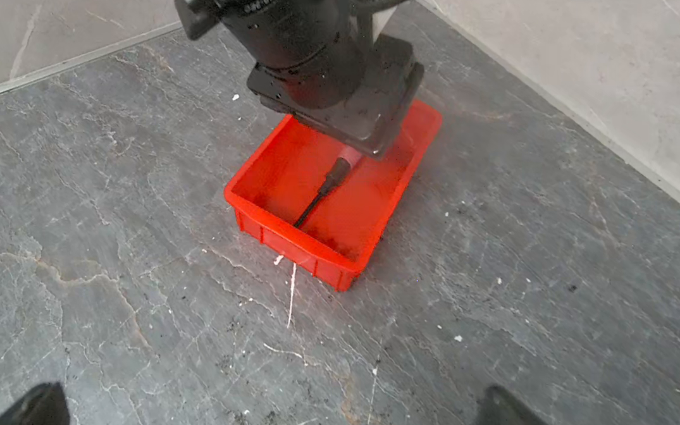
### how far between pixel column 63, row 233 and the bin at column 302, row 241
Give it in centimeters. Tell me briefly.
Roughly 23.5cm in a straight line.

### How long would a straight line from pixel column 503, row 134 to the screwdriver at column 330, row 183 be? Give it in centimeters. Tell me briefly.
22.2cm

### depth from camera for the bin at column 302, row 241
Give it in centimeters. Tell me briefly.
About 34.4cm.

### Checking: how far is pixel column 322, row 322 from pixel column 197, row 220? Give it in centimeters. Tell me briefly.
Just about 15.0cm.

### Which object, the screwdriver at column 330, row 183 or pixel column 80, row 401, has more distance to the camera? Answer in a sentence.
I think the screwdriver at column 330, row 183.

### I want to know how far pixel column 63, row 233 is from the camera. Give it in centimeters. Tell me briefly.
37.6cm, roughly.

### how far away is pixel column 197, row 220 from the camera in this shot
Give it in centimeters. Answer in a sentence.
It's 40.6cm away.

